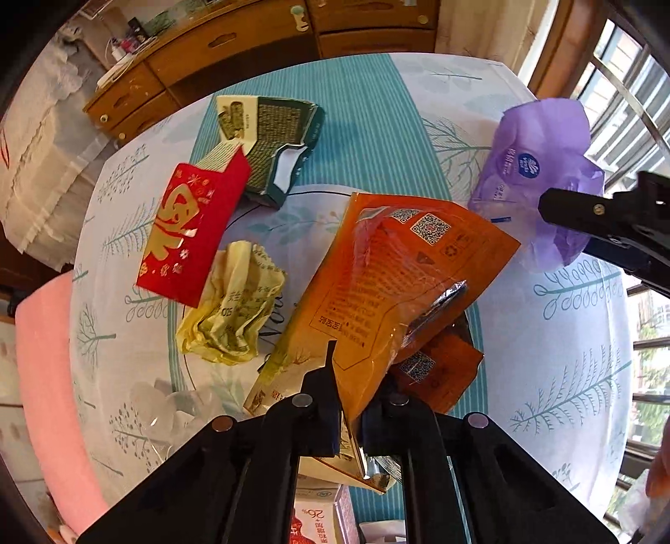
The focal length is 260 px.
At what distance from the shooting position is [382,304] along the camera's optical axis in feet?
0.295

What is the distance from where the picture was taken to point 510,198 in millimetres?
137

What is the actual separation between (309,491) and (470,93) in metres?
0.352

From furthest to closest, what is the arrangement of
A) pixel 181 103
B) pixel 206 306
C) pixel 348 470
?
pixel 181 103
pixel 206 306
pixel 348 470

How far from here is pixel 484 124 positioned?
0.178 meters

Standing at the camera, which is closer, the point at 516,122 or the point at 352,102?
the point at 516,122

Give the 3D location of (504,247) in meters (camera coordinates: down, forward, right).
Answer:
(-0.016, 0.093, 0.066)

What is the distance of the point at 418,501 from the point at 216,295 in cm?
12.8

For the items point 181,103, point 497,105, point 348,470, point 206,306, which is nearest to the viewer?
point 348,470

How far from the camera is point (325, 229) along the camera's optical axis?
0.170m

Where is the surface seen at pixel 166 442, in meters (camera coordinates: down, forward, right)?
(0.134, 0.150, -0.154)

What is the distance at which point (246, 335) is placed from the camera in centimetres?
13.2

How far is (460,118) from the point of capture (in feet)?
0.596

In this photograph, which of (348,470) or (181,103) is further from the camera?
(181,103)

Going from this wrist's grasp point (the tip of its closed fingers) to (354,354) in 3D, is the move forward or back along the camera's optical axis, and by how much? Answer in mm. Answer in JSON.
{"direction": "back", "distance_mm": 43}

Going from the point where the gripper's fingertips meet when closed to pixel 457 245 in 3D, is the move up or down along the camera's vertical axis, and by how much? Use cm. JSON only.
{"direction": "up", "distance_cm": 5.2}

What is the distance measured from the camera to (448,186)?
0.168 m

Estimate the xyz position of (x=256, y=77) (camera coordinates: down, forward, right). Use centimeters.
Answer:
(-26.5, 23.1, -11.4)

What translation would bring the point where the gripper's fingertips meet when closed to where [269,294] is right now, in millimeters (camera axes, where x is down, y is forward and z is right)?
(-30, 6, -42)

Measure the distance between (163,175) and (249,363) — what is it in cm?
22.8

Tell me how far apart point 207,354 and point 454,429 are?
0.127 metres

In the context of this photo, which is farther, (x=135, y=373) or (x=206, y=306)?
(x=135, y=373)

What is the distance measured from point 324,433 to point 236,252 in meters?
0.092

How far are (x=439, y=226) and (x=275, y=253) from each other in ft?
0.362

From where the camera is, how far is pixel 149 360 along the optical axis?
0.167 meters

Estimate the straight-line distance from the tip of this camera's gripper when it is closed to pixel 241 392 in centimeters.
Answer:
8.1

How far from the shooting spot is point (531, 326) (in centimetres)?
14.0
